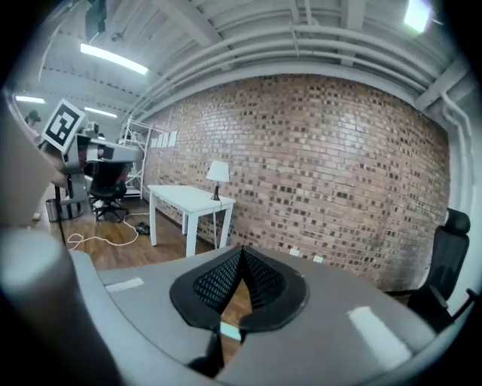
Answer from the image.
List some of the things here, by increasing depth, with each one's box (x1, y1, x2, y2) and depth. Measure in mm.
white table lamp: [206, 161, 229, 201]; 1005 mm
white paper sheet: [168, 130, 178, 147]; 1797 mm

